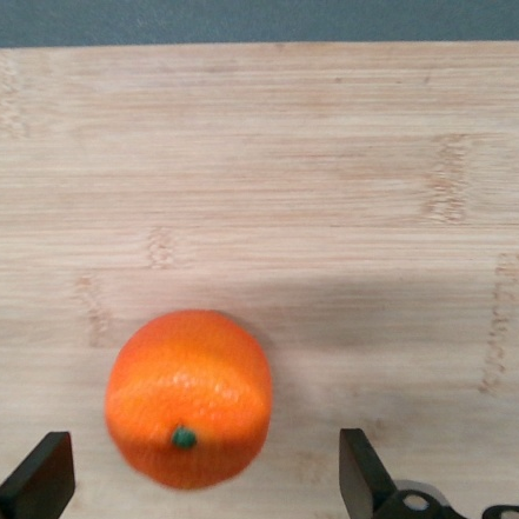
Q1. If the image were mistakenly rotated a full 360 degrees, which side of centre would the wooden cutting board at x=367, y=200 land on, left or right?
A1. right

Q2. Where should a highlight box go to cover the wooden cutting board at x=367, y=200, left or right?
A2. right

